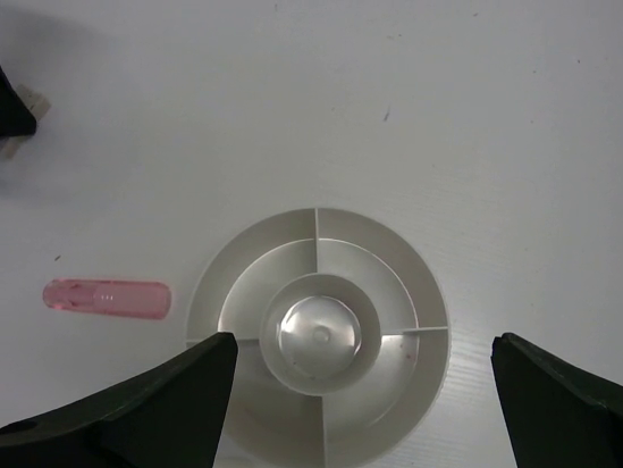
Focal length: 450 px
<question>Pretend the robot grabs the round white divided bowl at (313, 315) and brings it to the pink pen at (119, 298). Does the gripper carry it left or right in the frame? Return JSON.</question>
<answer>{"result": "left"}</answer>
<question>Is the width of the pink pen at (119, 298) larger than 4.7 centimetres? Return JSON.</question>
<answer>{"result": false}</answer>
